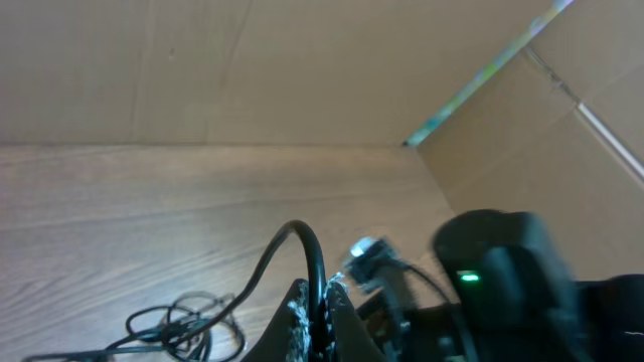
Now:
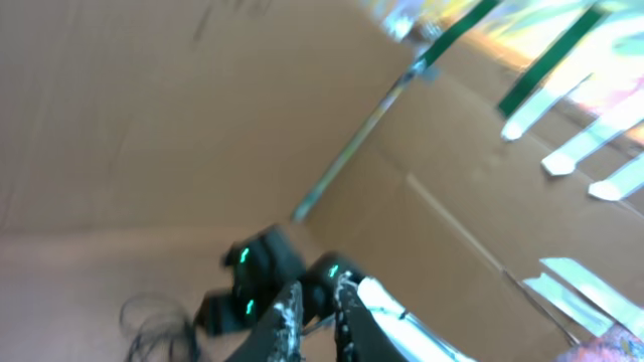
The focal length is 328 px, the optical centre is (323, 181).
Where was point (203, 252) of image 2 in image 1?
[315, 175]
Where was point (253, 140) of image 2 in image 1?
[381, 47]
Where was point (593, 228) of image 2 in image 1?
out of view
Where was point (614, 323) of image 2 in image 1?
out of view
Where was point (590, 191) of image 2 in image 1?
out of view
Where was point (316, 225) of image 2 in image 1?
[434, 155]
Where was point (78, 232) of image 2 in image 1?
[197, 144]
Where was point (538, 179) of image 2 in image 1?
out of view
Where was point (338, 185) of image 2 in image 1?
[471, 110]
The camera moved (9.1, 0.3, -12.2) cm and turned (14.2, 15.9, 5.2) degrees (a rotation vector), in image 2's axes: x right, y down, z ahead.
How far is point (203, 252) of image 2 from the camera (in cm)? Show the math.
Same point in image 1: (315, 175)
Lens distortion: small
Corrected for the turn = (315, 175) rotated by (-14.2, -15.9, -5.2) degrees = (222, 265)
Disparity in x = 222 − 203 = 19 px
Pixels from centre = 222 − 323 = -101 px
Depth = (focal length × move right − pixels from centre × move ahead) / disparity = (328 × 9.1 − (-101) × (-12.2)) / 19 = (2984.8 − 1232.2) / 19 = 1752.6 / 19 = 92.2 cm
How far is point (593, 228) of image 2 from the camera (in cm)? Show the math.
Same point in image 1: out of view, so can't triangulate
Depth ≈ 76.9 cm
